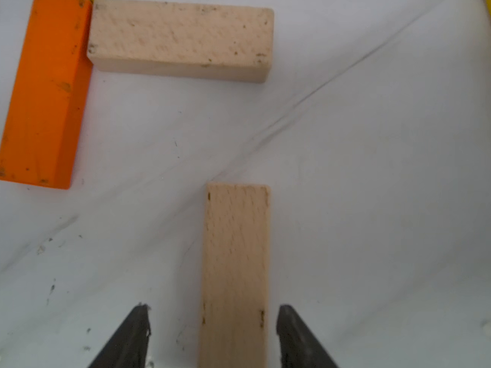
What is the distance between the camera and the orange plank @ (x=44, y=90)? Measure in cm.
11.6 centimeters

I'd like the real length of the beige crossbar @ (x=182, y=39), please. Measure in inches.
3.4 inches

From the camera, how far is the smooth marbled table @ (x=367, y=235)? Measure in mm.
119 millimeters

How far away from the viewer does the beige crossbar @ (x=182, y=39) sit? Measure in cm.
11.9 centimeters

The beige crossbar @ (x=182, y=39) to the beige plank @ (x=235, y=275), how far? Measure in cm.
10.1 centimeters

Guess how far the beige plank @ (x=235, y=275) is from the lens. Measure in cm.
10.3 centimeters

